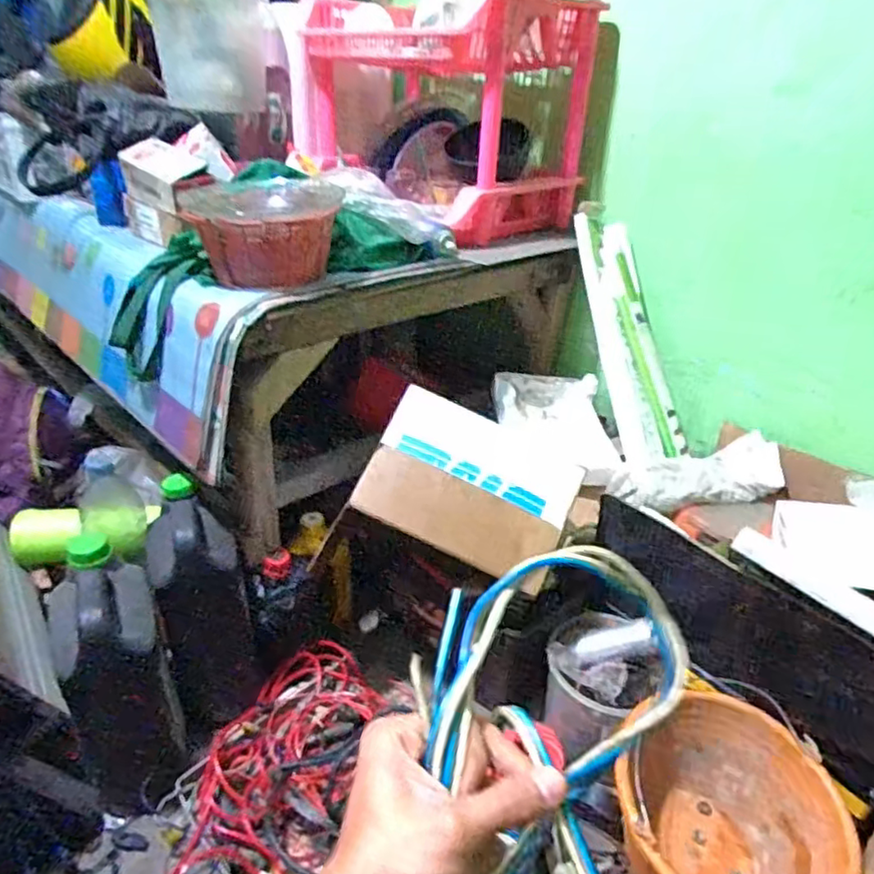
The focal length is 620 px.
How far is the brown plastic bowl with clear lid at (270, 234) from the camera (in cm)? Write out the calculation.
Opposite edges: (176, 202), (344, 194)
Actual span ≈ 22.5 cm
Apparent span = √((344 - 176)² + (202 - 194)²) = 168 px
Depth = focal length × actual span / apparent span = 620 × 22.5 / 168 = 83.0 cm
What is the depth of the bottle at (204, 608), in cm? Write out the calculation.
Opposite edges: (170, 474), (232, 719)
Actual span ≈ 35.9 cm
Apparent span = √((232 - 170)² + (719 - 474)²) = 253 px
Depth = focal length × actual span / apparent span = 620 × 35.9 / 253 = 88.0 cm
